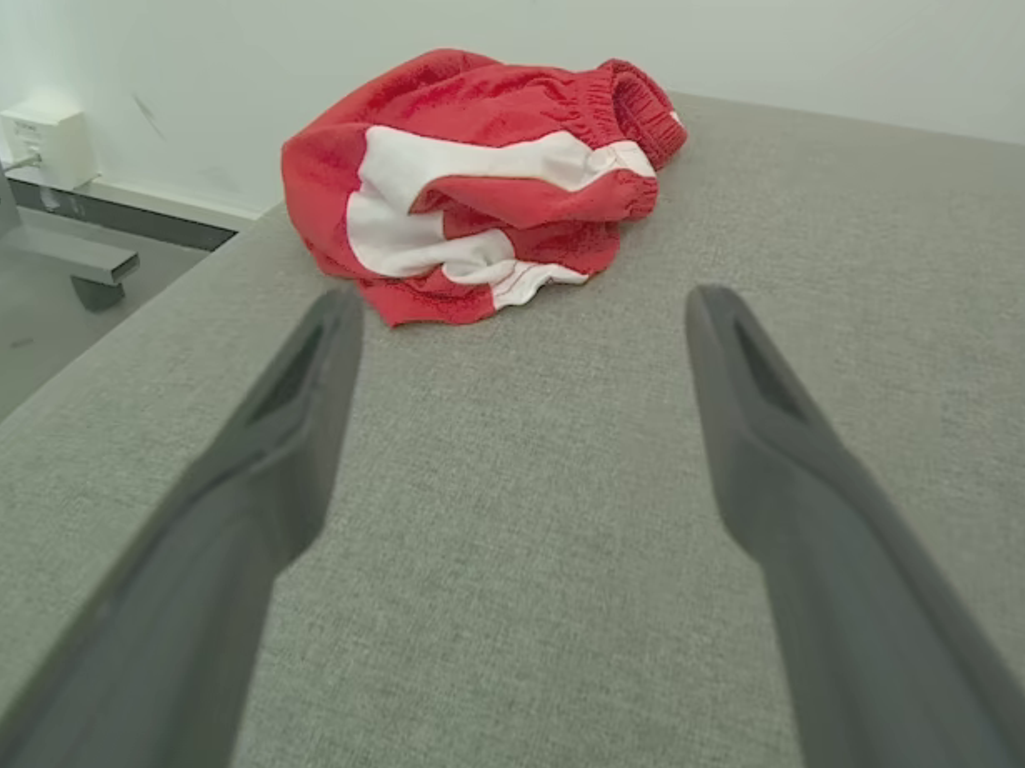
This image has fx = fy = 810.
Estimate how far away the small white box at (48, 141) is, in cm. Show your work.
Real size ≈ 10.8 cm
Edges: (38, 101), (62, 189)
Size in the image = √((62 - 38)² + (189 - 101)²) = 91 px
Depth = focal length × real size / size in the image = 810 × 10.8 / 91 = 96.1 cm
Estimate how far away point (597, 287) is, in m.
0.329
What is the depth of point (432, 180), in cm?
29.3
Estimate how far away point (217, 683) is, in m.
0.068
